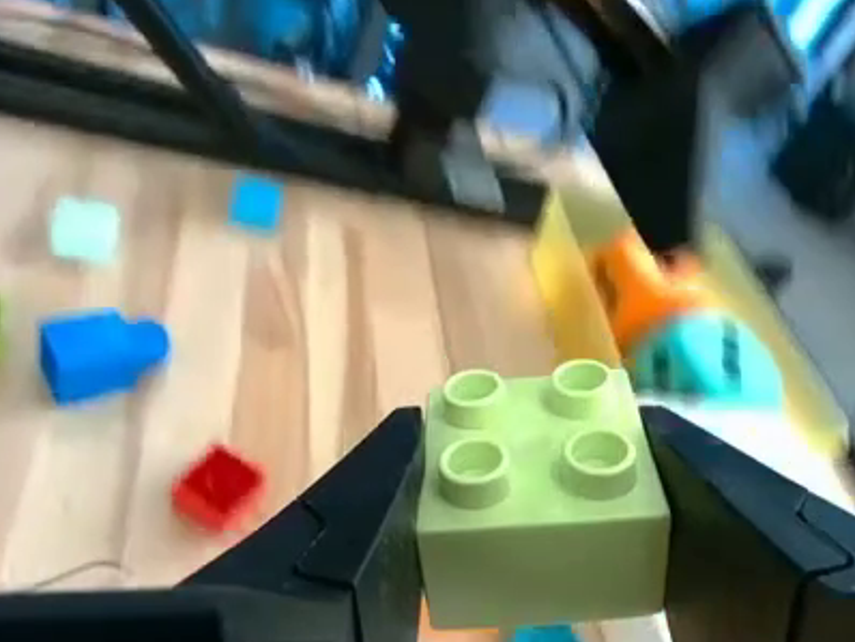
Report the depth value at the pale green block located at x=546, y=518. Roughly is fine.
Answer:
around 3 in
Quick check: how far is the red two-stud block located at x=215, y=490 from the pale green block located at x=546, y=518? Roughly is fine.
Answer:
around 11 in
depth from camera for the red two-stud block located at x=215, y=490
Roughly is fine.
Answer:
around 13 in
